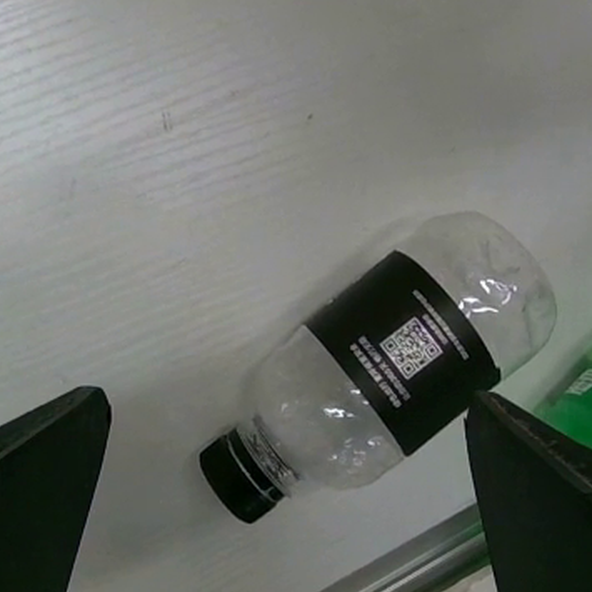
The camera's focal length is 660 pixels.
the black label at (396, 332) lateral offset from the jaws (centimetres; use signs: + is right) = 3.3
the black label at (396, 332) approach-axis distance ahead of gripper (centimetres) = 5.0
